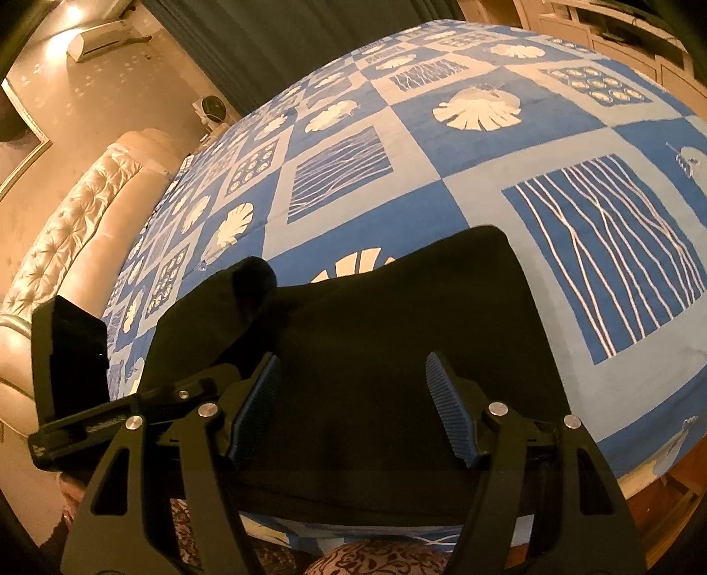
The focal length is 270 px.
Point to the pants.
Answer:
(248,283)

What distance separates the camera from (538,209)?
6.78 inches

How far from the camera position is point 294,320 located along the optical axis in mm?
191

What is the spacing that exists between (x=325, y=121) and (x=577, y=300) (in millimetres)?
547

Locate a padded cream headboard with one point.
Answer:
(75, 230)

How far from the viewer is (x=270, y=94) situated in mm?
2289

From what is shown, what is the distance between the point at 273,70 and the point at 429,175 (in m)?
2.928

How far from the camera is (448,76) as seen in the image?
0.370 metres

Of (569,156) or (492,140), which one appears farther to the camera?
(492,140)

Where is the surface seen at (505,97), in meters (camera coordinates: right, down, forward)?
(0.206, -0.256, 0.261)

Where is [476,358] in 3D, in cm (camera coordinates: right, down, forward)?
(6.1, 3.7, 12.4)

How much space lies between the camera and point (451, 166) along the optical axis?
9.57 inches

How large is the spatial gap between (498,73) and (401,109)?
195mm

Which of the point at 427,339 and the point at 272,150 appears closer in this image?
the point at 427,339

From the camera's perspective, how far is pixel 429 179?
9.77 inches

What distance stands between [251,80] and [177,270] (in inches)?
109.81

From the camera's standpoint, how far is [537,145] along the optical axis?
200 millimetres

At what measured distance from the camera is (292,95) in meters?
0.952

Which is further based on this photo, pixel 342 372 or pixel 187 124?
pixel 187 124
